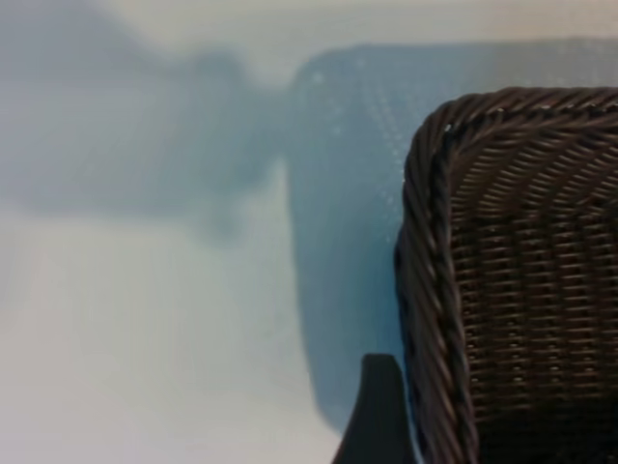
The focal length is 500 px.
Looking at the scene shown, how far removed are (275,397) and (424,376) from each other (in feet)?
0.29

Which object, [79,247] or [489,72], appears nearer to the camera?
[79,247]

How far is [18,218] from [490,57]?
0.955ft

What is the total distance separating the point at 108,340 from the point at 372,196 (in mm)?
159

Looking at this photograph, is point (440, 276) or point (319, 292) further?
point (319, 292)

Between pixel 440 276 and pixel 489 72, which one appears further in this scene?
pixel 489 72

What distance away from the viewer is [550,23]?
1.142 feet

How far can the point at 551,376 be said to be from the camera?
29.9 centimetres

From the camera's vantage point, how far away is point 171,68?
10.63 inches

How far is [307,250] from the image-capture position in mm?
276

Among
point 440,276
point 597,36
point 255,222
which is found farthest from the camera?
point 597,36

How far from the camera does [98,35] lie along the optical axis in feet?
0.86

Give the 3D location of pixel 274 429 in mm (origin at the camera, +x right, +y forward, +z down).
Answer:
(-21, 257, 108)

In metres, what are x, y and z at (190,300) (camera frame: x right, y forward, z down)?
(-0.063, 0.255, 0.041)

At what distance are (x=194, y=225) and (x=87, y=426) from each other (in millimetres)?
106

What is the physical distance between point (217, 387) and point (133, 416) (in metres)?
0.04

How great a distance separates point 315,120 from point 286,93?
0.02 metres

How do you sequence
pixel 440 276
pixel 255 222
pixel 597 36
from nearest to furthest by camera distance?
pixel 440 276 → pixel 255 222 → pixel 597 36

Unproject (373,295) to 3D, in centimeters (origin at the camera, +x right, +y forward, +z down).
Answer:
(3.3, 28.3, 4.3)

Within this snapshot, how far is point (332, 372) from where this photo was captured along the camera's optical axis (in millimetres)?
270

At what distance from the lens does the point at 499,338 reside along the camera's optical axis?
11.56 inches

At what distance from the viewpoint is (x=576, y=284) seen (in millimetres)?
309

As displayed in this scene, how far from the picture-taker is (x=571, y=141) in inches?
9.68
